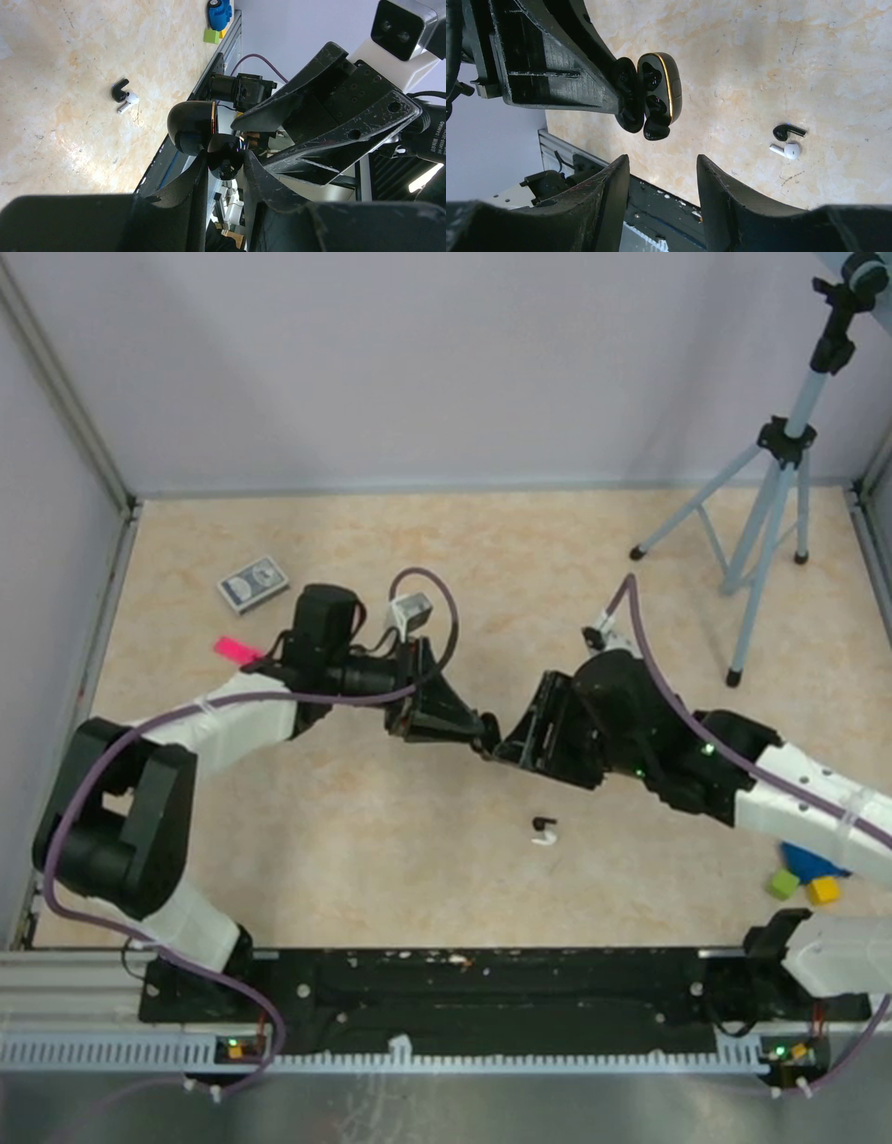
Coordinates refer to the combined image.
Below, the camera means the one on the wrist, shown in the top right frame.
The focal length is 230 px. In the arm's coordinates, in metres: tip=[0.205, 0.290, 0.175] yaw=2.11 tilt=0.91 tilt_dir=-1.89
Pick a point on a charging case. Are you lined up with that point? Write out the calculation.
Charging case: pixel (658, 89)
Going straight down, the gripper lands at: (752, 122)
Gap right in the image ≈ -0.013 m
Gap up in the image ≈ 0.044 m
Image right, in the arm's axes = (cos(yaw), sin(yaw)) = (cos(2.11), sin(2.11)) = (-0.513, 0.858)
Image up, in the arm's axes = (-sin(yaw), cos(yaw)) = (-0.858, -0.513)
Move = gap right × image right + gap up × image up = -0.013 × (-0.513, 0.858) + 0.044 × (-0.858, -0.513) = (-0.031, -0.034) m
Target = tip + move = (0.205, 0.290) + (-0.031, -0.034) = (0.174, 0.256) m
Distance to move = √((-0.031)² + (-0.034)²) = 0.046 m
Lined up (within 0.02 m)? 0.046 ≥ 0.02, so no
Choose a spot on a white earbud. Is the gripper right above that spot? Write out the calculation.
White earbud: pixel (786, 151)
Going straight down, the gripper lands at: (752, 122)
Gap right in the image ≈ 0.042 m
Gap up in the image ≈ -0.025 m
Image right, in the arm's axes = (cos(yaw), sin(yaw)) = (cos(2.11), sin(2.11)) = (-0.513, 0.858)
Image up, in the arm's axes = (-sin(yaw), cos(yaw)) = (-0.858, -0.513)
Move = gap right × image right + gap up × image up = 0.042 × (-0.513, 0.858) + (-0.025) × (-0.858, -0.513) = (0.000, 0.049) m
Target = tip + move = (0.205, 0.290) + (0.000, 0.049) = (0.205, 0.339) m
Distance to move = √(0.000² + 0.049²) = 0.049 m
Lined up (within 0.02 m)? 0.049 ≥ 0.02, so no
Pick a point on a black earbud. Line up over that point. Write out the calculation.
Black earbud: pixel (780, 132)
Going straight down, the gripper lands at: (752, 122)
Gap right in the image ≈ 0.034 m
Gap up in the image ≈ -0.005 m
Image right, in the arm's axes = (cos(yaw), sin(yaw)) = (cos(2.11), sin(2.11)) = (-0.513, 0.858)
Image up, in the arm's axes = (-sin(yaw), cos(yaw)) = (-0.858, -0.513)
Move = gap right × image right + gap up × image up = 0.034 × (-0.513, 0.858) + (-0.005) × (-0.858, -0.513) = (-0.013, 0.032) m
Target = tip + move = (0.205, 0.290) + (-0.013, 0.032) = (0.192, 0.322) m
Distance to move = √((-0.013)² + 0.032²) = 0.035 m
Lined up already (within 0.02 m)? 0.035 ≥ 0.02, so no
